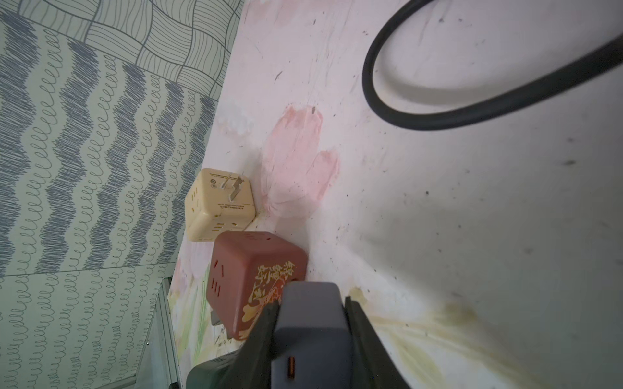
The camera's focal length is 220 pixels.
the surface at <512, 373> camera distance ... 8.9 centimetres
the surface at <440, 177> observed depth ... 11.6 centimetres
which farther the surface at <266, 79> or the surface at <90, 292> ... the surface at <90, 292>
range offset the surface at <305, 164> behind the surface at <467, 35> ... 8.1 centimetres
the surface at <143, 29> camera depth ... 32.9 centimetres
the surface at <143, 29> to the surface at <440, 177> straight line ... 44.3 centimetres
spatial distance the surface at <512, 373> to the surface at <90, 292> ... 61.6 centimetres
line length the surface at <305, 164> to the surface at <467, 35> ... 13.1 centimetres
